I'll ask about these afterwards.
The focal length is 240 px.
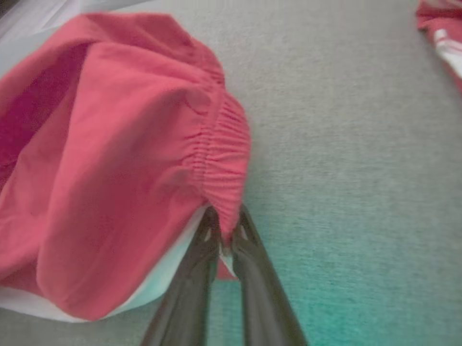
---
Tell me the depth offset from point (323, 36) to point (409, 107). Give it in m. around -0.049 m
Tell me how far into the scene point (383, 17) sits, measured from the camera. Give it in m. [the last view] around 0.197 m
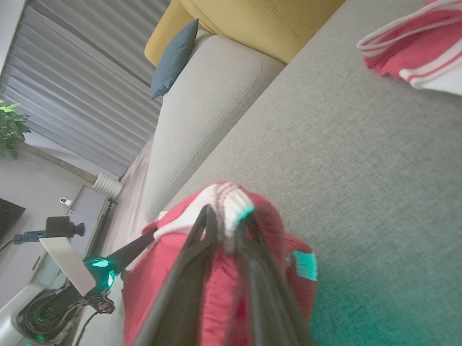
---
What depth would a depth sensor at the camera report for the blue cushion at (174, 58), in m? around 1.530 m
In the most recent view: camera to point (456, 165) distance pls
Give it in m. around 0.115 m
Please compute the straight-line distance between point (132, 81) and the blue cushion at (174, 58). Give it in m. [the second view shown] around 2.270 m
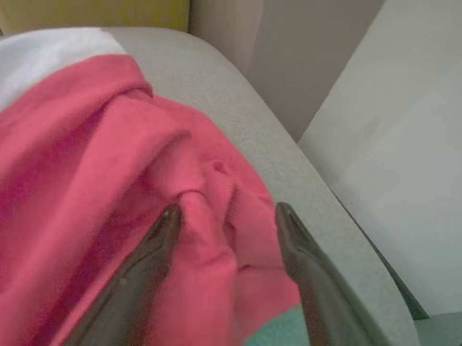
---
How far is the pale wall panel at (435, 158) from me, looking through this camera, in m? around 0.393 m
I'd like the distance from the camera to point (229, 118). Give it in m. around 0.256 m
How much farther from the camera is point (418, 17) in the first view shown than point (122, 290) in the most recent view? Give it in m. 0.121 m
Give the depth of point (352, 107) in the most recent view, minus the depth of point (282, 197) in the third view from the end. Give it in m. 0.371 m
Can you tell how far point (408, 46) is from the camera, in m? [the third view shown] around 0.400 m
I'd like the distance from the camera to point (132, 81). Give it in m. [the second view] around 3.449 m
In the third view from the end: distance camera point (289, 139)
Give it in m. around 0.150 m
